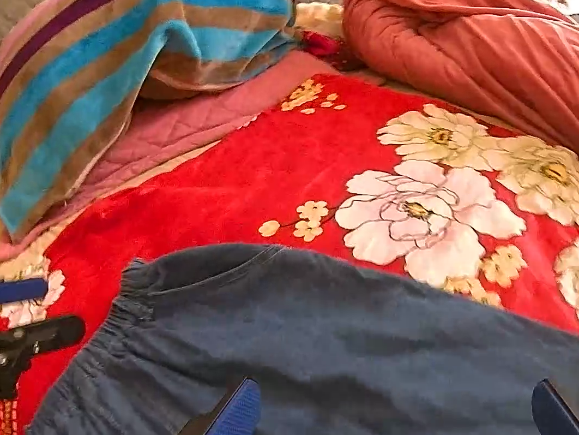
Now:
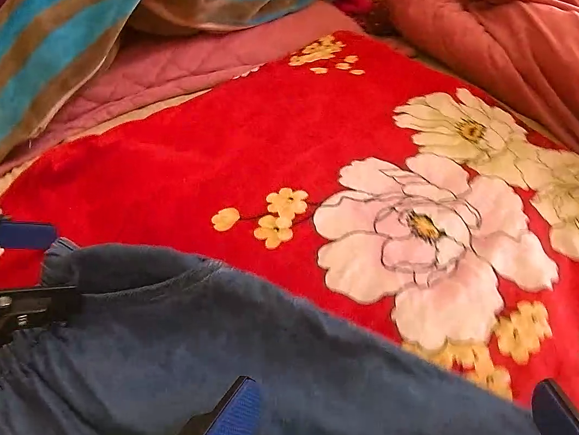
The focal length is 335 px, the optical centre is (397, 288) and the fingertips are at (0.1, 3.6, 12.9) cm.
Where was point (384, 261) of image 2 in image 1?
[392, 236]
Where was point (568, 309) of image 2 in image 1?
[539, 248]
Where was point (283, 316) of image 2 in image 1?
[332, 271]
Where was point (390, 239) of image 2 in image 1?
[394, 222]
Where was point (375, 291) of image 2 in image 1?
[389, 255]
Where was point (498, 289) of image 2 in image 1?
[479, 241]
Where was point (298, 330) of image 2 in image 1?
[344, 279]
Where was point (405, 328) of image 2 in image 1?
[415, 275]
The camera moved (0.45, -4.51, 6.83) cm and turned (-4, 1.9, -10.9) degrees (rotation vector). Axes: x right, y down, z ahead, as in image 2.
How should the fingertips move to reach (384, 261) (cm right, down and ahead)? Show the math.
Same point in image 1: (392, 236)
Lens distortion: small
Corrected for the turn = (392, 236) rotated by (4, -1.9, 10.9) degrees = (393, 211)
Parallax in y = 211 - 261 = -50 px
Pixels from centre = 211 - 288 = -77 px
Depth = (focal length × move down - pixels from centre × move ahead) / parallax = (335 × (-4.51) - (-77) × 6.83) / (-50) = (-1510.85 - (-525.91)) / (-50) = -984.94 / (-50) = 19.7 cm
Right of the camera = (x - centre x) × depth / focal length = (384 - 397) × 19.7 / 335 = -0.8 cm
Down from the camera = (y - centre y) × depth / focal length = (261 - 288) × 19.7 / 335 = -1.6 cm
From the fingertips = (right, down, depth) - fingertips = (-0.8, -1.6, 19.7) - (0.1, 3.6, 12.9) = (-0.9, -5.2, 6.8) cm
Would the fingertips close on that exact spot? no
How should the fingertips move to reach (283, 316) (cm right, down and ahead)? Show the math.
Same point in image 1: (332, 271)
Lens distortion: small
Corrected for the turn = (332, 271) rotated by (4, -1.9, 10.9) degrees = (327, 234)
Parallax in y = 234 - 316 = -82 px
Pixels from centre = 234 - 288 = -54 px
Depth = (focal length × move down - pixels from centre × move ahead) / parallax = (335 × (-4.51) - (-54) × 6.83) / (-82) = (-1510.85 - (-368.82)) / (-82) = -1142.03 / (-82) = 13.9 cm
Right of the camera ≈ -5.0 cm
Down from the camera ≈ 1.2 cm
From the fingertips = (right, down, depth) - fingertips = (-5.0, 1.2, 13.9) - (0.1, 3.6, 12.9) = (-5.1, -2.4, 1.0) cm
Would the fingertips close on that exact spot? no
